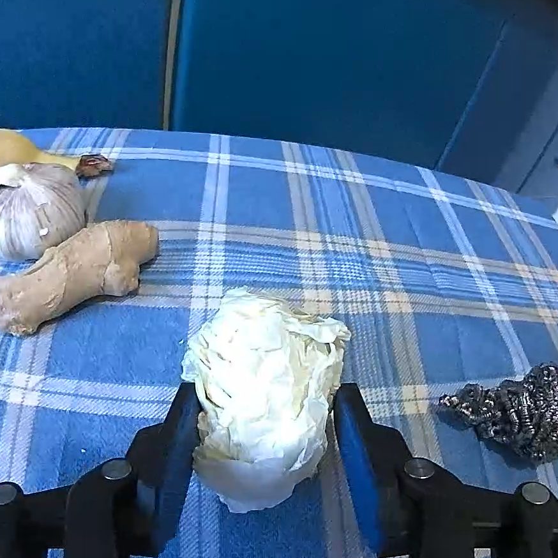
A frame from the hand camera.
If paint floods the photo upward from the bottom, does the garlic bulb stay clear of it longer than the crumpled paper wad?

yes

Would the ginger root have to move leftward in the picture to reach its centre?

no

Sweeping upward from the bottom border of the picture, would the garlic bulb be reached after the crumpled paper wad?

yes

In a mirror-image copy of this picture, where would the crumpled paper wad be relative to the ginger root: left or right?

left

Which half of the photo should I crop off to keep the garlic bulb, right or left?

right

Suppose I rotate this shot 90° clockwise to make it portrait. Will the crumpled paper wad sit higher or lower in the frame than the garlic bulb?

lower

